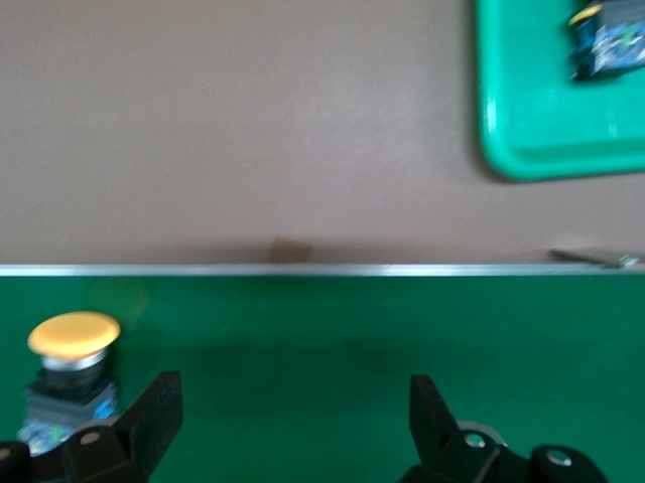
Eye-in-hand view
<question>Horizontally speaking, is the green tray at <549, 126> right of the tool tip? Reply YES or NO.</question>
<answer>YES</answer>
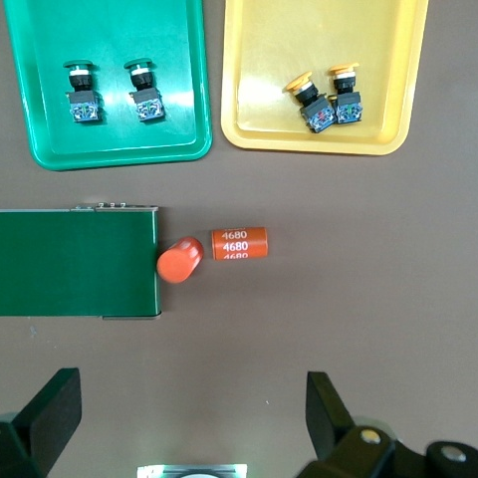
<question>Horizontally speaking, is the orange can at <243, 243> right of the tool tip? Reply YES or NO.</question>
<answer>YES</answer>
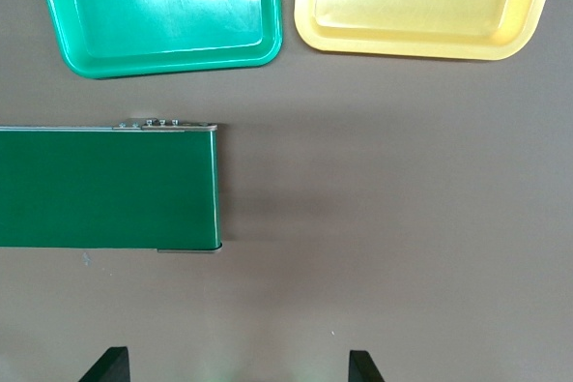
<question>Horizontally speaking, is the yellow tray at <452, 23> right of the tool tip? Reply YES or NO.</question>
<answer>YES</answer>
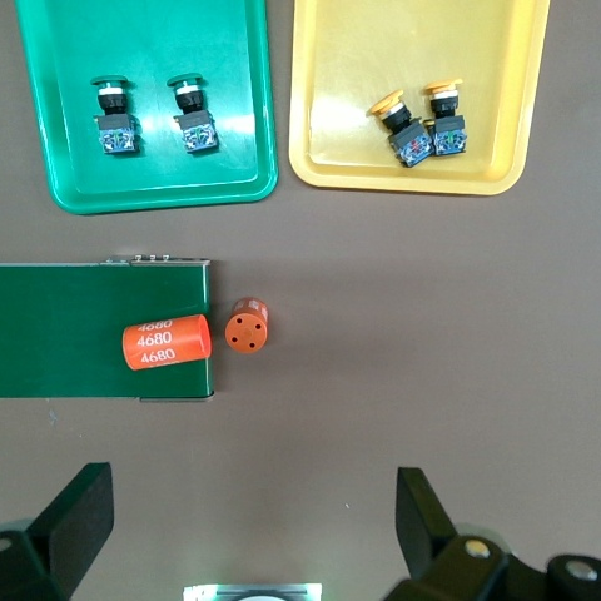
<question>Horizontally speaking, is the orange can at <160, 343> right of the tool tip? Reply YES or NO.</question>
<answer>NO</answer>
